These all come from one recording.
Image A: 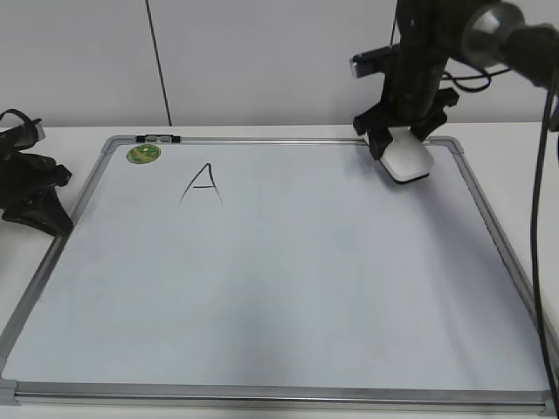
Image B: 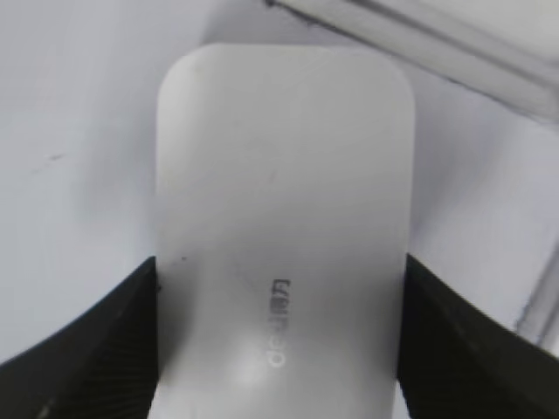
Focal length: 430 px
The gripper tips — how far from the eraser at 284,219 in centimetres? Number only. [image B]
2.7
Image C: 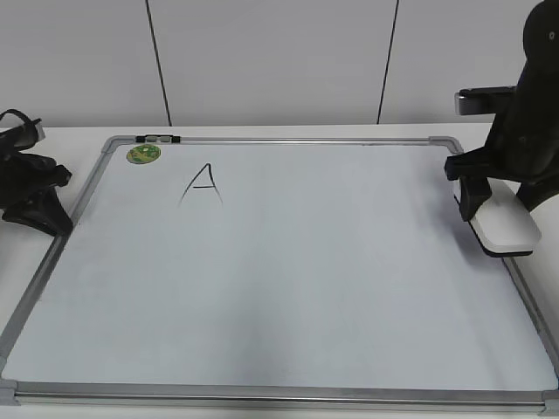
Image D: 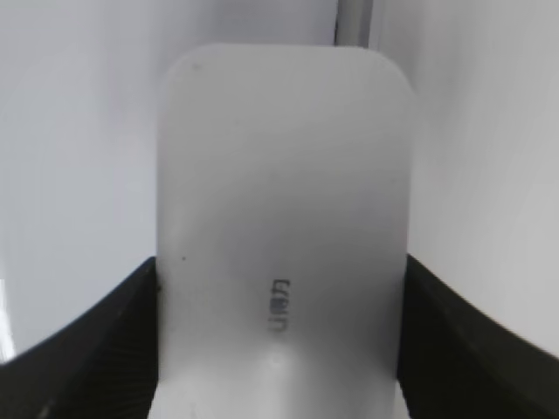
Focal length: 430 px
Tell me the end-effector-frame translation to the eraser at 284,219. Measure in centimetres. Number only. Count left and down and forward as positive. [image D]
-0.2, -2.6, -1.0
